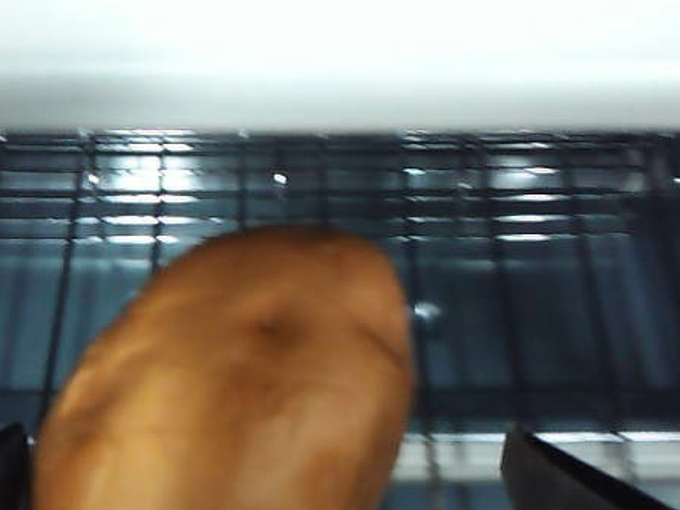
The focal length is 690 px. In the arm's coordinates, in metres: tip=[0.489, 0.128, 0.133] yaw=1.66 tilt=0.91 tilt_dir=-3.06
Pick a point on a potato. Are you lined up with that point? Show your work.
Potato: at (238, 435)
Where the gripper would land if it went straight down: (278, 442)
Offset right in the image ≈ -0.006 m
Offset up in the image ≈ -0.012 m
Image right, in the arm's axes = (cos(yaw), sin(yaw)) = (cos(1.66), sin(1.66)) = (-0.089, 0.996)
Image up, in the arm's axes = (-sin(yaw), cos(yaw)) = (-0.996, -0.089)
Move = offset right × image right + offset up × image up = -0.006 × (-0.089, 0.996) + (-0.012) × (-0.996, -0.089) = (0.012, -0.005) m
Target = tip + move = (0.489, 0.128) + (0.012, -0.005) = (0.501, 0.123) m
Length of the move = √(0.012² + (-0.005)²) = 0.013 m
Lined up (within 0.02 m)? 0.013 < 0.02, so yes
